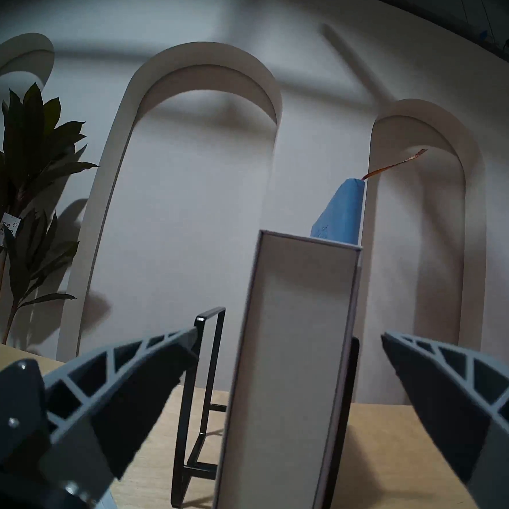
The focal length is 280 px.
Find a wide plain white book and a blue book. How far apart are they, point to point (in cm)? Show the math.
Wide plain white book: at (284, 402), depth ≈ 11.6 cm
Blue book: at (338, 223), depth ≈ 18.6 cm
Offset in the image plane ≈ 9.0 cm
Depth offset = 18.6 - 11.6 = 7.0 cm
Total distance = sqrt(offset in the image plane^2 + depth offset^2) = sqrt(9.0^2 + 7.0^2) = 11.4 cm
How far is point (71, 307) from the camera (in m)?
1.16
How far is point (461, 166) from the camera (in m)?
1.80
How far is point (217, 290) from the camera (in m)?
1.40
